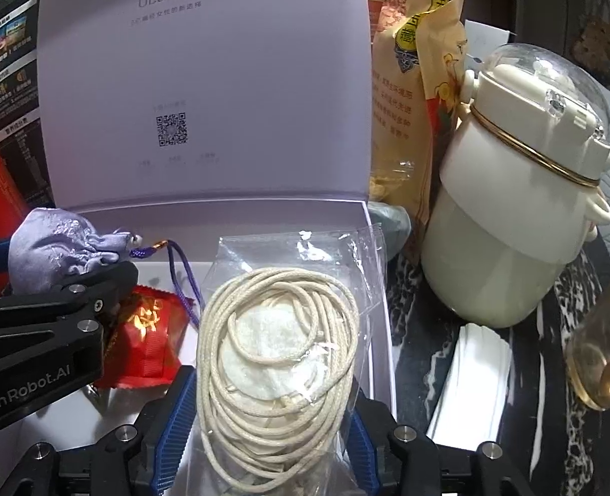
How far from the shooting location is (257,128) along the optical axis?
0.16 metres

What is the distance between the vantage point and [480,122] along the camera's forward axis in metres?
0.12

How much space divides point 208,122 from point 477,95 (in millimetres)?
140

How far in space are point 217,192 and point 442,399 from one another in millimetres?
168

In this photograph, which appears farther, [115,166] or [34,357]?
[115,166]

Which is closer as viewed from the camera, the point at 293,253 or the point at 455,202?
the point at 293,253

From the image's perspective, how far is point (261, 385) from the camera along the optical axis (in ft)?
0.30

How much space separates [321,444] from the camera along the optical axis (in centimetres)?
8.2

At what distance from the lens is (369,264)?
0.474 feet

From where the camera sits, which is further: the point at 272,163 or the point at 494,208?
the point at 272,163

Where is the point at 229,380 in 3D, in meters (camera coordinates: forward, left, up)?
(0.095, 0.025, -0.044)

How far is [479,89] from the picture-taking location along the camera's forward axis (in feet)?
0.39

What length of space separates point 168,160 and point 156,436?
150mm

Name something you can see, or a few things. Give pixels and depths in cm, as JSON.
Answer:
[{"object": "white lidded jug", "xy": [518, 200], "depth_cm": 11.4}, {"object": "orange pouch", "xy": [413, 74], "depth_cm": 13.7}]

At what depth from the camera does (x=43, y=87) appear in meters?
0.14

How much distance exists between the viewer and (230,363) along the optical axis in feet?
0.32

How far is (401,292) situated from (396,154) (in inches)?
3.46

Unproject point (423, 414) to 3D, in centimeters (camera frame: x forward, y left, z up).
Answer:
(14.0, -6.7, -8.6)
